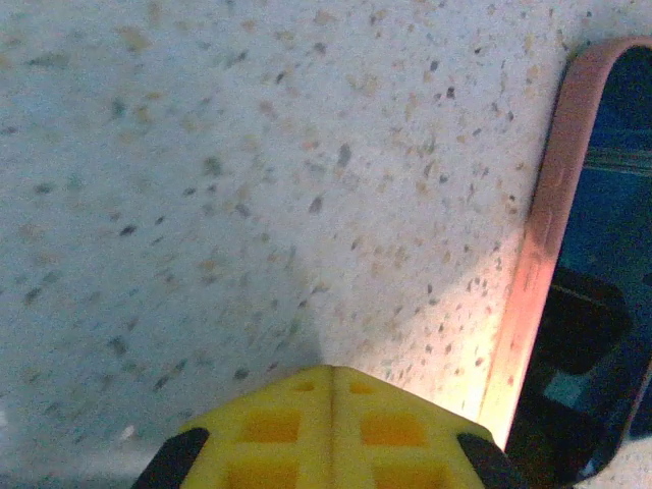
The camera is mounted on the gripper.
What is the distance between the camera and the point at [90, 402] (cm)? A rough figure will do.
The depth of the point at [90, 402] is 7 cm.
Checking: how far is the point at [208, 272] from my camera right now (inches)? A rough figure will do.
Measured from the camera, the point at [208, 272] is 3 in away.
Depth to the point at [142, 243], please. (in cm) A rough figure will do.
The point at [142, 243] has a depth from the camera of 7 cm.
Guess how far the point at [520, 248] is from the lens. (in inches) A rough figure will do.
The point at [520, 248] is at a depth of 4 in.
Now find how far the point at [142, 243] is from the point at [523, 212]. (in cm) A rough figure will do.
A string stretched from the point at [523, 212] to the point at [142, 243] would measure 10 cm.
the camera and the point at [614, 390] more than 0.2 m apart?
no
